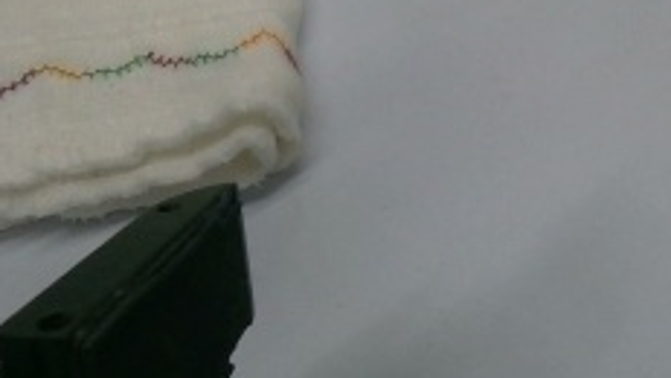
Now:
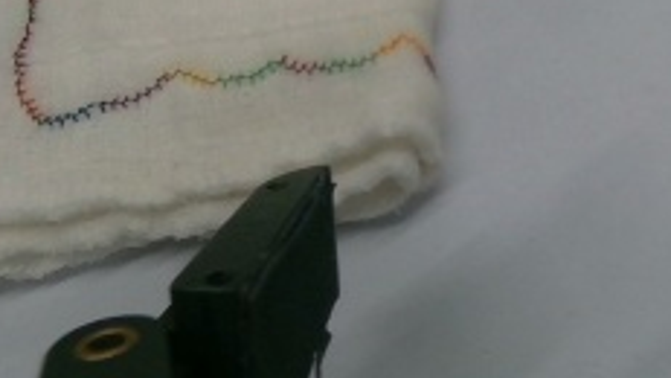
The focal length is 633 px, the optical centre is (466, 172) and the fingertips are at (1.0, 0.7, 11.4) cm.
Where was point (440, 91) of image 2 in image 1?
[298, 78]
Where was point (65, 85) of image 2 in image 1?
out of view
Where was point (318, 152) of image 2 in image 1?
[179, 130]
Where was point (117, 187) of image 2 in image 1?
out of view
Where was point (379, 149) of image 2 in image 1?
[236, 125]
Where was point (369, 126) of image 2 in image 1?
[226, 103]
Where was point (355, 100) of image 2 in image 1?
[216, 86]
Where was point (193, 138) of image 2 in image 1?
[56, 123]
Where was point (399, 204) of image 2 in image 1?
[259, 179]
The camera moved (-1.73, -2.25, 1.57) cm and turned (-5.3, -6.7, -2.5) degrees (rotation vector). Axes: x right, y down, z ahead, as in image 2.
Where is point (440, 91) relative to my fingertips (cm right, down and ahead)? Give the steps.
In image 1: (298, 78)
Lens distortion: small
Without the rotation = (298, 78) rotated by (5.3, 6.7, 2.5) degrees = (378, 14)
Shift in y = 14 − 91 = -77 px
Pixels from centre = 14 − 172 = -158 px
Depth = (focal length × move down − pixels from centre × move ahead) / shift = (633 × (-2.25) − (-158) × 1.57) / (-77) = (-1424.25 − (-248.06)) / (-77) = -1176.19 / (-77) = 15.3 cm
Right of the camera = (x − centre x) × depth / focal length = (440 − 466) × 15.3 / 633 = -0.6 cm
Down from the camera = (y − centre y) × depth / focal length = (91 − 172) × 15.3 / 633 = -2.0 cm
Offset = (right, down, depth) − fingertips = (-0.6, -2.0, 15.3) − (1.0, 0.7, 11.4) = (-1.6, -2.7, 3.9) cm
Would closing now pinch that exact spot? no
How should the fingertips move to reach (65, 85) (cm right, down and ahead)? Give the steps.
In image 1: out of view, so can't triangulate
Depth ≈ 16.0 cm
Right of the camera = (x − centre x) × depth / focal length = (65 − 466) × 16.0 / 633 = -10.1 cm
Down from the camera = (y − centre y) × depth / focal length = (85 − 172) × 16.0 / 633 = -2.2 cm
Offset = (right, down, depth) − fingertips = (-10.1, -2.2, 16.0) − (1.0, 0.7, 11.4) = (-11.1, -2.9, 4.6) cm
Would closing now pinch that exact spot? no
